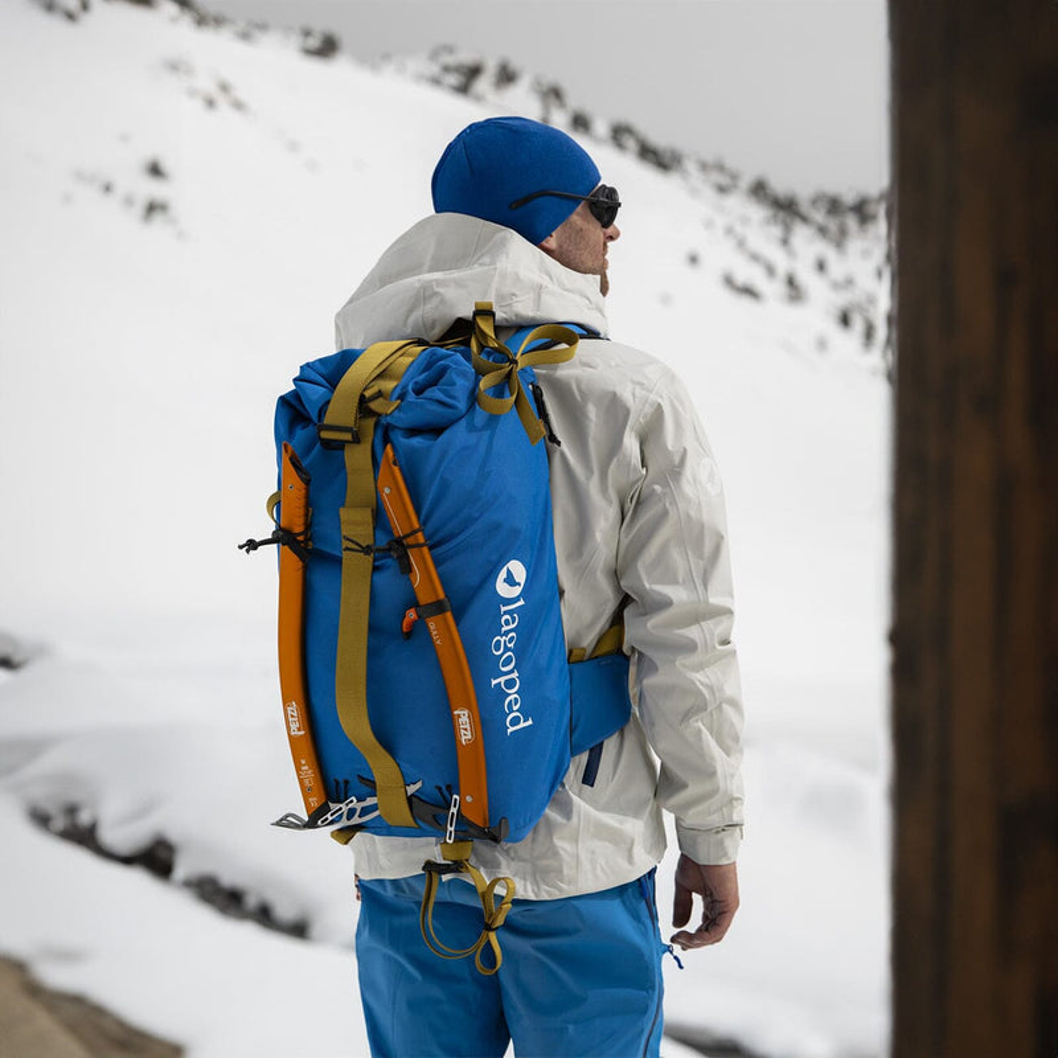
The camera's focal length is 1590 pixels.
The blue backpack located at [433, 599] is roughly 0.38 m across.
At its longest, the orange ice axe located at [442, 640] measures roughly 0.44 m.
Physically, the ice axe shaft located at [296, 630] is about 0.45 m in length.
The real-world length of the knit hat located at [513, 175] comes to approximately 0.21 m.
